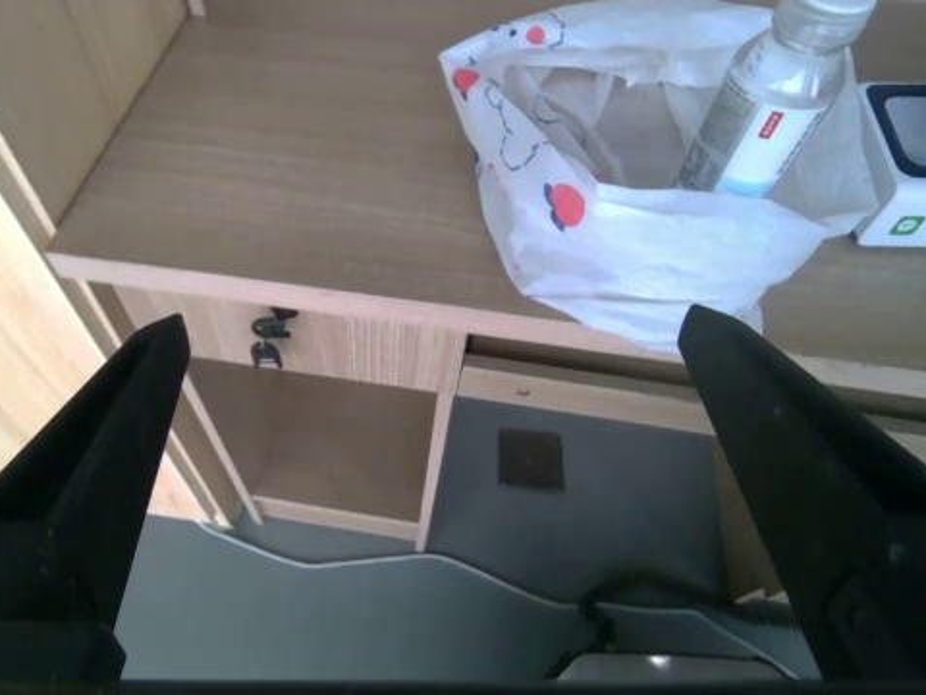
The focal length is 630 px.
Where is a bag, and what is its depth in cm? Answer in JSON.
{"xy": [585, 83], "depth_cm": 55.7}
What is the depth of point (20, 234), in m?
0.465
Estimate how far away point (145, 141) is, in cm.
53.6
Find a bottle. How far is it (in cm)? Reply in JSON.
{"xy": [786, 78], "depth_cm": 32.5}
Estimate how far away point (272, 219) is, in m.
0.488
